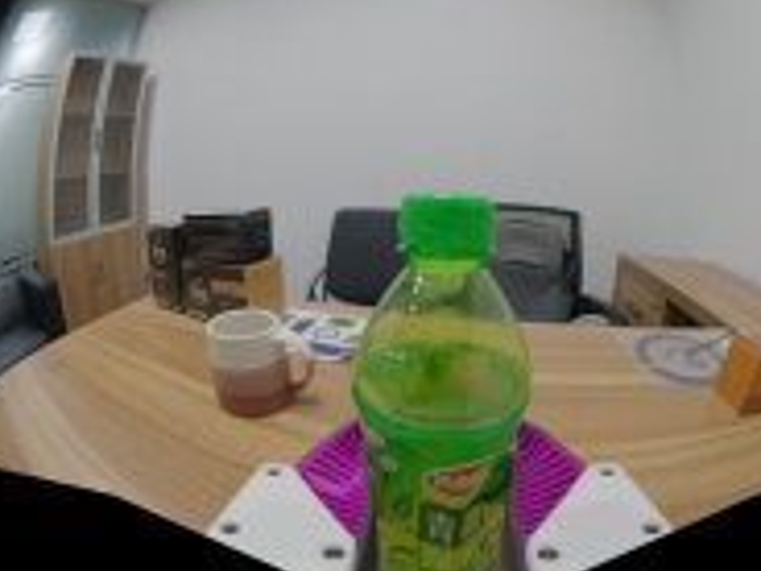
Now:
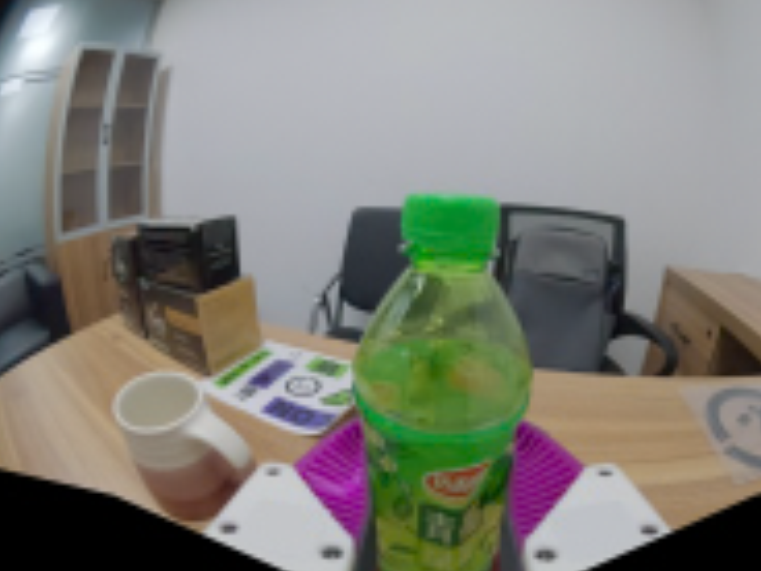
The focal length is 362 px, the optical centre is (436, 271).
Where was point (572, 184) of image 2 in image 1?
[534, 183]
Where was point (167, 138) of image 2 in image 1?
[154, 145]
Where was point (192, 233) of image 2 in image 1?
[243, 219]
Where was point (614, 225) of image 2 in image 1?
[570, 218]
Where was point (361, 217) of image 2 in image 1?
[344, 217]
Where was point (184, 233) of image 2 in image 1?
[235, 219]
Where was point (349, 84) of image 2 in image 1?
[330, 95]
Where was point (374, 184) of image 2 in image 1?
[353, 187]
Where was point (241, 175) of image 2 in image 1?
[228, 180]
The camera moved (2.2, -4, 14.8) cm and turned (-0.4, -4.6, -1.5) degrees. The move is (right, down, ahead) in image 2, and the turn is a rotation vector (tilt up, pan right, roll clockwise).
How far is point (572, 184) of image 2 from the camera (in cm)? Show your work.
Match in image 1: (534, 183)
Lens distortion: too large to triangulate
Depth by eye ≈ 136.8 cm
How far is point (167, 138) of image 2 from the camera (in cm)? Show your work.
Match in image 1: (154, 145)
Lens distortion: too large to triangulate
Depth by eye ≈ 174.9 cm
